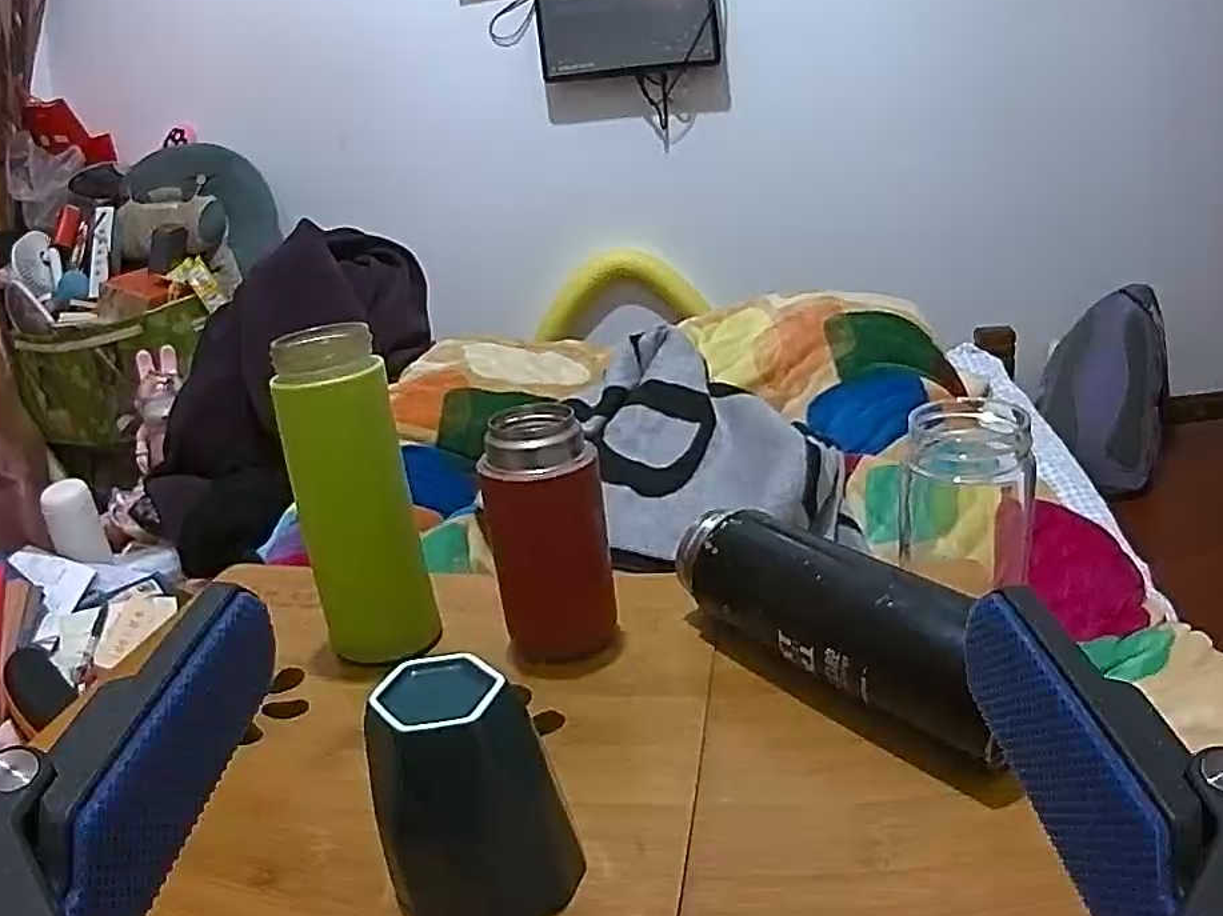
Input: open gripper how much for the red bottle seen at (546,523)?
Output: 5.9 cm
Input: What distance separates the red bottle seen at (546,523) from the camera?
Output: 39.4 cm, roughly.
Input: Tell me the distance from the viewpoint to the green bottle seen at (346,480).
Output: I'd say 40.0 cm.
